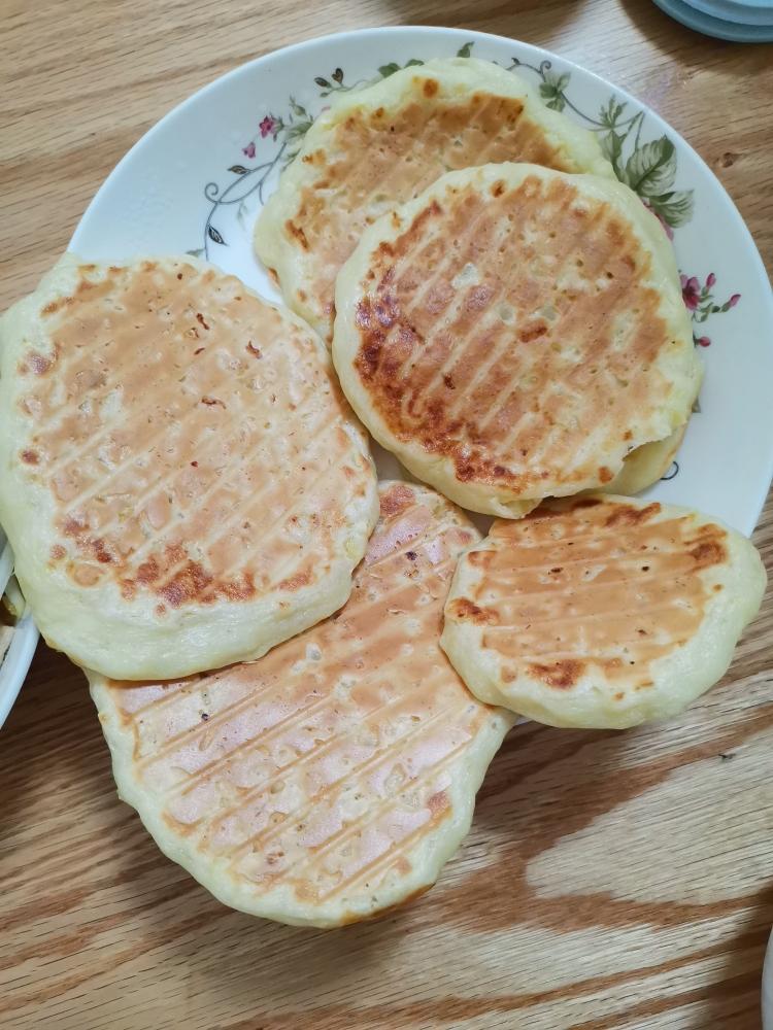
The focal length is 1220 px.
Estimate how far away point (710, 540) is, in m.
0.343
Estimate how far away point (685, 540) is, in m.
0.346
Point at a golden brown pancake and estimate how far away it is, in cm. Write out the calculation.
Location: (321, 743)
Endpoints: (194, 876), (478, 536)
Apparent size = √((478 - 194)² + (876 - 536)²) = 443 px
True size ≈ 12.3 cm
Distance from the camera = focal length × true size / apparent size = 1220 × 12.3 / 443 = 33.9 cm
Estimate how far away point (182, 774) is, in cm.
33.5
